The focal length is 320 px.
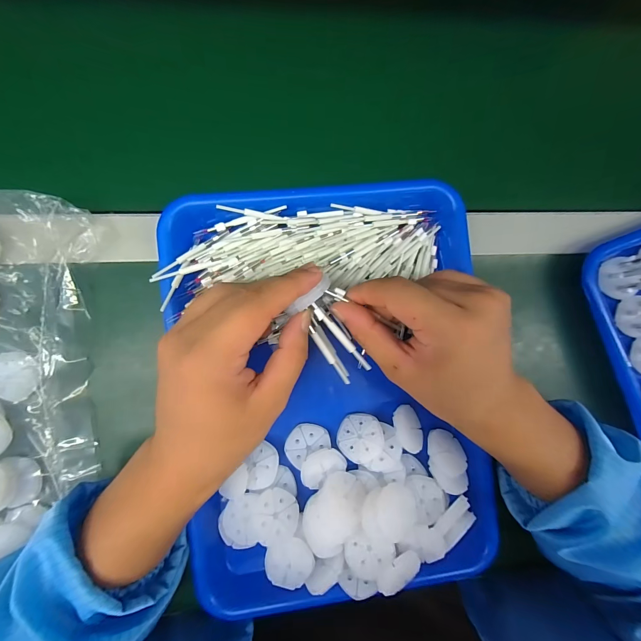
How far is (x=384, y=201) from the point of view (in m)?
0.278

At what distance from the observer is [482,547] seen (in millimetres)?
266

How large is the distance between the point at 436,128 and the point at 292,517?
73.3 cm

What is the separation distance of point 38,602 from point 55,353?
156 millimetres

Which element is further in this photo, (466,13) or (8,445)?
(466,13)

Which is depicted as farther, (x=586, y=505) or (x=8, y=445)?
(x=8, y=445)

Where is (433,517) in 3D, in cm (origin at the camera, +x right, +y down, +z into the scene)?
(9.1, 15.9, 25.9)

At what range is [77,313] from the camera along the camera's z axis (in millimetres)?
259

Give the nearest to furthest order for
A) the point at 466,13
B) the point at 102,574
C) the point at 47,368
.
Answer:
the point at 102,574 < the point at 47,368 < the point at 466,13

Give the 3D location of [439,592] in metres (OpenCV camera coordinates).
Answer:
(0.103, 0.235, 0.276)

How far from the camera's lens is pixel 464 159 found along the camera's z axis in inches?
25.51

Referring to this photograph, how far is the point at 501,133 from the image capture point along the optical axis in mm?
589

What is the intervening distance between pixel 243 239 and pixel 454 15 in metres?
0.618

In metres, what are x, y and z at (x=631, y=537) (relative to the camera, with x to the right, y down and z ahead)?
(0.209, 0.145, 0.214)

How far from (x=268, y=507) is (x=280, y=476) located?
2.4 cm

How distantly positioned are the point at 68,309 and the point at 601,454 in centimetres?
40.1

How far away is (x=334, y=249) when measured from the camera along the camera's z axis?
0.266m

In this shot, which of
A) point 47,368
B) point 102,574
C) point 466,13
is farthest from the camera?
point 466,13

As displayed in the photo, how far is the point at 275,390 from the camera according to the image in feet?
0.636

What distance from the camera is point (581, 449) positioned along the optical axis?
222 millimetres

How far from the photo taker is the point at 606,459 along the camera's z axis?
209 millimetres

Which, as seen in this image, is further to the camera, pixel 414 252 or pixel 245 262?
pixel 414 252

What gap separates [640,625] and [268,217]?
15.17 inches
